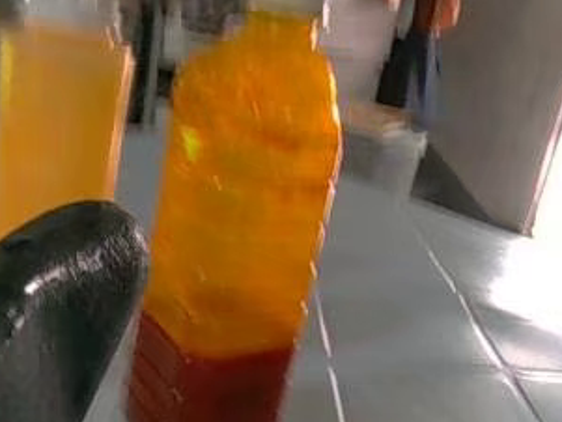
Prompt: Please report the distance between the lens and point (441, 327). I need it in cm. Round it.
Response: 47 centimeters.

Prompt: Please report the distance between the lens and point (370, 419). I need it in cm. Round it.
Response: 35 centimeters.

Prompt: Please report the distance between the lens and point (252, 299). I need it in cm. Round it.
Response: 24 centimeters.

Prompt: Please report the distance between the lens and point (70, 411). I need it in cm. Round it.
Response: 8 centimeters.

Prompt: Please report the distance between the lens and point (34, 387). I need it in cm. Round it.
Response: 7 centimeters.

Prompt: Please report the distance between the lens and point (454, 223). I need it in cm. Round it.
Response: 71 centimeters.

